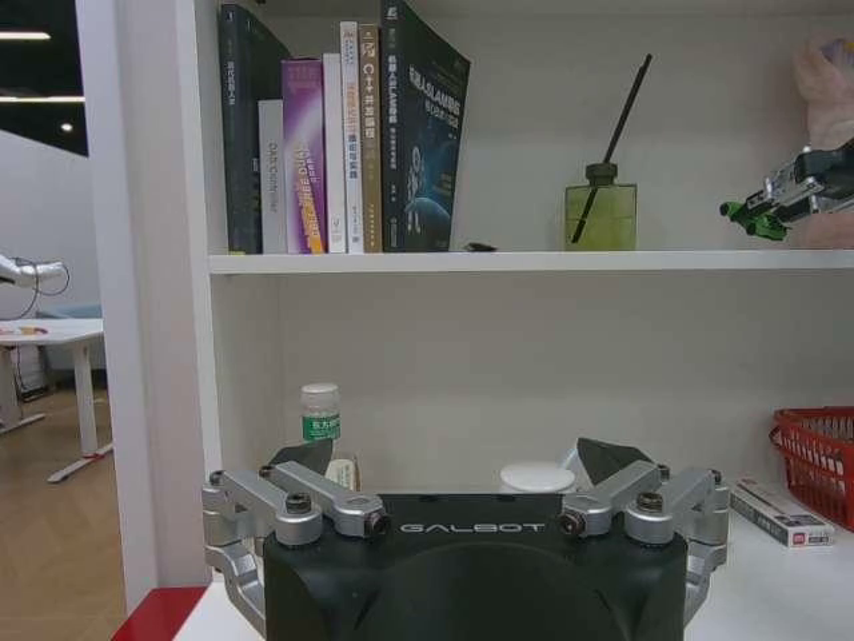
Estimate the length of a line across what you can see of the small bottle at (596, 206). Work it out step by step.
Physical size ~ 8.7 cm
Opposite edges: (566, 206), (635, 206)
Apparent size = 635 - 566 = 69 px
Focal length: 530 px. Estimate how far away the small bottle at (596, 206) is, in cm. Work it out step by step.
Depth = focal length * physical size / apparent size = 530 * 8.7 / 69 = 66.8 cm
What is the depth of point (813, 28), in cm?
71.8
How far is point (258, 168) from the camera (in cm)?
58.1
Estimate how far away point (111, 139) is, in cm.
73.6
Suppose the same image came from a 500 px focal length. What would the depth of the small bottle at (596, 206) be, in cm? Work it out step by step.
Depth = focal length * physical size / apparent size = 500 * 8.7 / 69 = 63.0 cm
